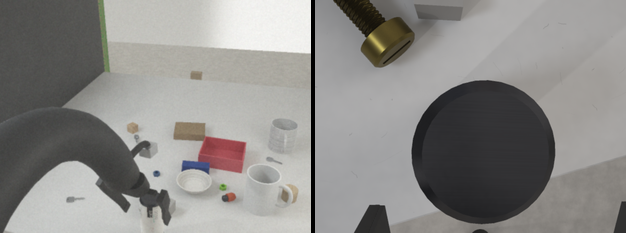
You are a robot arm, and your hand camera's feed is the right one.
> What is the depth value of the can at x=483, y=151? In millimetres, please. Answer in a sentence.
Looking through the camera, the can at x=483, y=151 is about 98 millimetres away.
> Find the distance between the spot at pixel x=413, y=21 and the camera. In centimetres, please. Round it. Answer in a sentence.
From the lens, the spot at pixel x=413, y=21 is about 22 centimetres away.
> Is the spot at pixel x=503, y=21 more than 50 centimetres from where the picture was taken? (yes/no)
no
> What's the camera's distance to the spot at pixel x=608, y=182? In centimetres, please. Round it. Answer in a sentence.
From the lens, the spot at pixel x=608, y=182 is about 122 centimetres away.
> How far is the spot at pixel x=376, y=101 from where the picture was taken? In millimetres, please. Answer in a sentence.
From the lens, the spot at pixel x=376, y=101 is about 224 millimetres away.
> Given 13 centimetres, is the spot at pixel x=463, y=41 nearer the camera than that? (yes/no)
no
